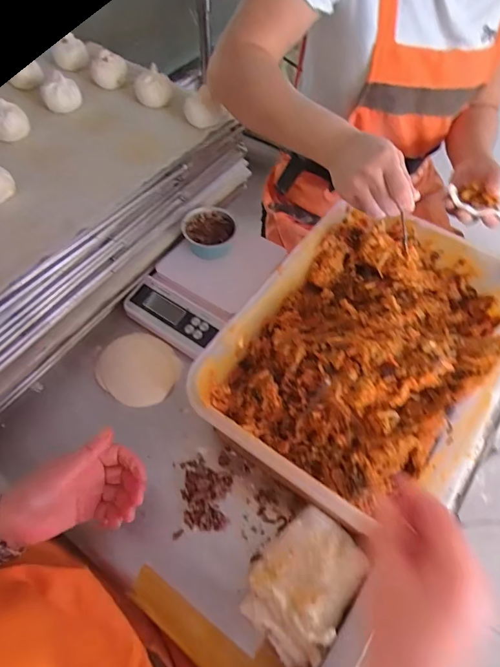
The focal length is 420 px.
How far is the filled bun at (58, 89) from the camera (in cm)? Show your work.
Edge pixels: (44, 81), (78, 108)
Physical size ~ 6.4 cm
Size in the image = sqrt((78 - 44)**2 + (108 - 81)**2) = 43 px
Distance from the camera = focal length * physical size / size in the image = 420 * 6.4 / 43 = 62.5 cm
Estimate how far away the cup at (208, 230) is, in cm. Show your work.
Edge pixels: (181, 230), (236, 230)
Physical size ~ 8.2 cm
Size in the image = 236 - 181 = 55 px
Distance from the camera = focal length * physical size / size in the image = 420 * 8.2 / 55 = 62.6 cm
